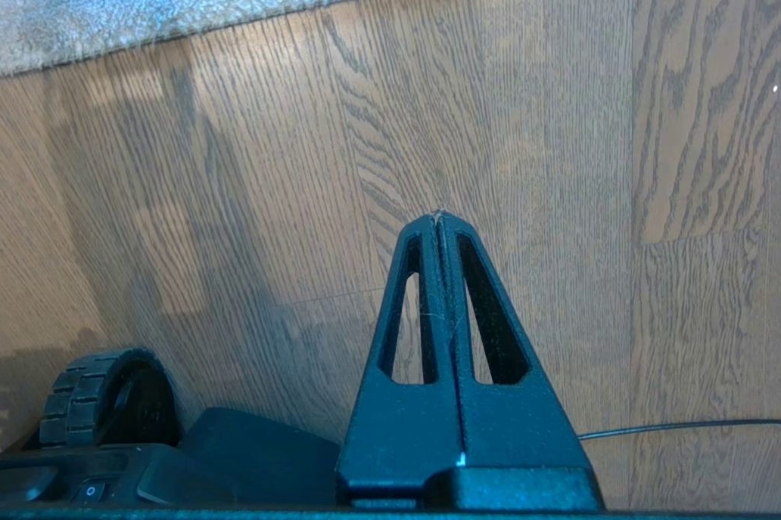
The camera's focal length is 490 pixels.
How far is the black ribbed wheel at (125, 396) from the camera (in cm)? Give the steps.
True size ≈ 12.4 cm
Opposite edges: (47, 398), (172, 395)
Size in the image = √((172 − 47)² + (398 − 395)²) = 125 px
Distance from the camera = focal length × true size / size in the image = 490 × 12.4 / 125 = 48.6 cm
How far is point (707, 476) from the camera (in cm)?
61.3
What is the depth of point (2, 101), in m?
0.436
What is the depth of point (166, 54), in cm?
41.9
